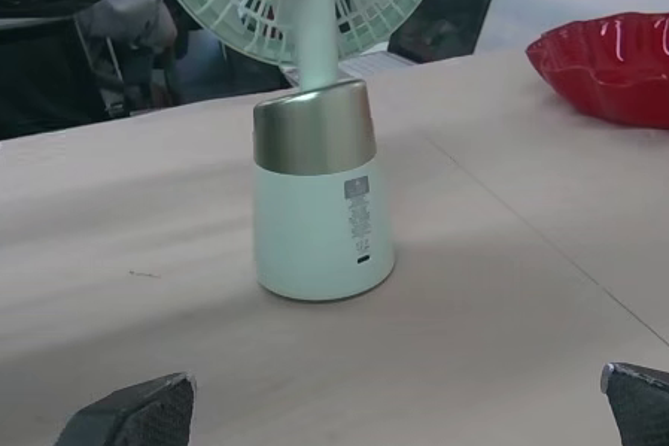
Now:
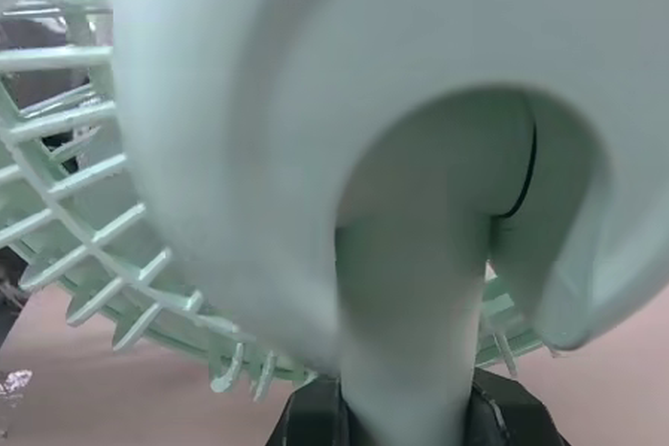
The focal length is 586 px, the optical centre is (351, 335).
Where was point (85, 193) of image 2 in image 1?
out of view
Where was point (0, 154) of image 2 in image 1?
out of view
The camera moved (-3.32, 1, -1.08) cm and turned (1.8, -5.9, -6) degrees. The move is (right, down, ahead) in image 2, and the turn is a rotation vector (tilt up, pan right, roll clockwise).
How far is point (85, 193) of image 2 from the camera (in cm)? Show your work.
Match in image 1: out of view, so can't triangulate
Depth by eye ~ 7.5 cm
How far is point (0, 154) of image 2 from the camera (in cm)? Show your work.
Match in image 1: out of view, so can't triangulate
Depth by eye ~ 7.3 cm
